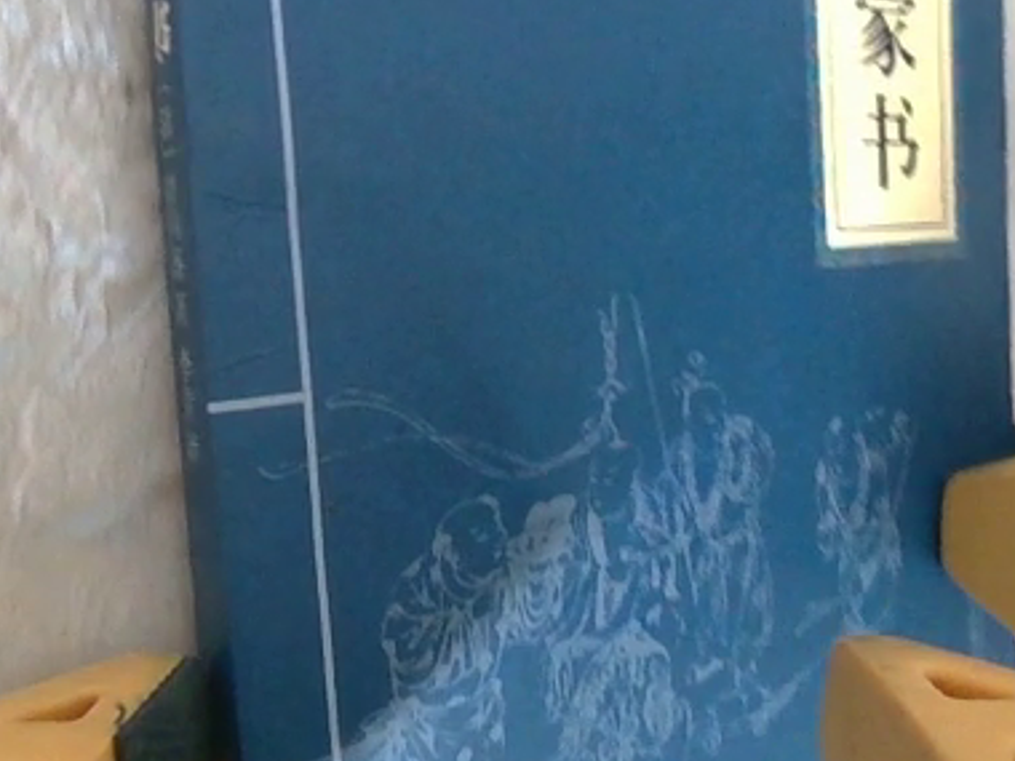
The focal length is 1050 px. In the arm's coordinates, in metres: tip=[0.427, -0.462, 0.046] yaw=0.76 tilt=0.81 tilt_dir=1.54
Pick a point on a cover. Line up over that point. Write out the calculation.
Cover: at (559, 212)
Going straight down, the gripper lands at: (429, 659)
Gap right in the picture ≈ 0.013 m
Gap up in the picture ≈ 0.046 m
Picture right, in the arm's axes = (cos(yaw), sin(yaw)) = (cos(0.76), sin(0.76)) = (0.725, 0.689)
Picture up, in the arm's axes = (-sin(yaw), cos(yaw)) = (-0.689, 0.725)
Move = gap right · picture right + gap up · picture up = 0.013 · (0.725, 0.689) + 0.046 · (-0.689, 0.725) = (-0.022, 0.042) m
Goal = tip + move = (0.427, -0.462) + (-0.022, 0.042) = (0.405, -0.420) m
Distance to move = √((-0.022)² + 0.042²) = 0.047 m
Already lined up (within 0.02 m)? 0.047 ≥ 0.02, so no
